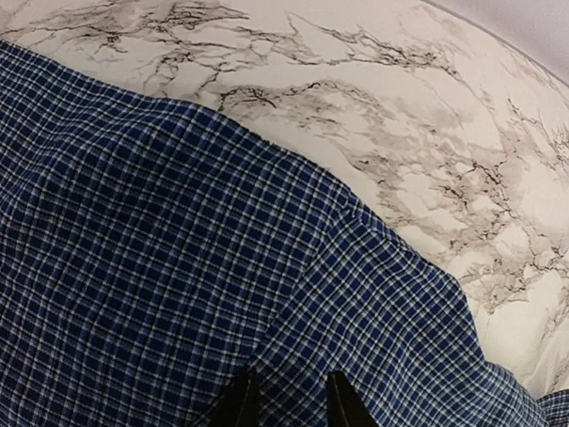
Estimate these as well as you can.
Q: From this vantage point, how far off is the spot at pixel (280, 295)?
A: It's 11.2 cm away.
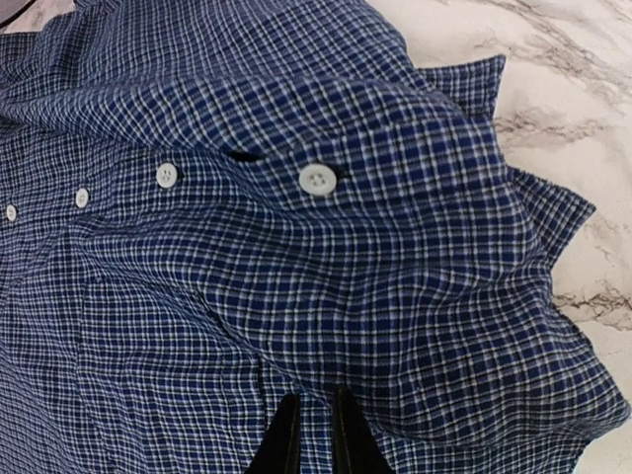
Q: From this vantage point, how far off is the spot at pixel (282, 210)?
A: It's 13.1 cm away.
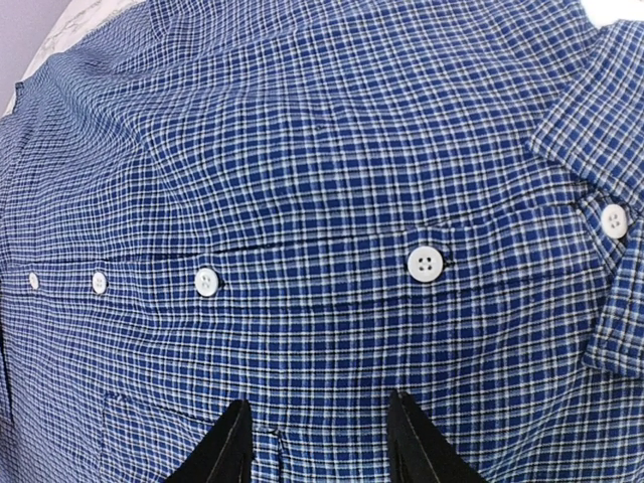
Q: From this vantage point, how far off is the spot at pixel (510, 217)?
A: It's 11.1 cm away.
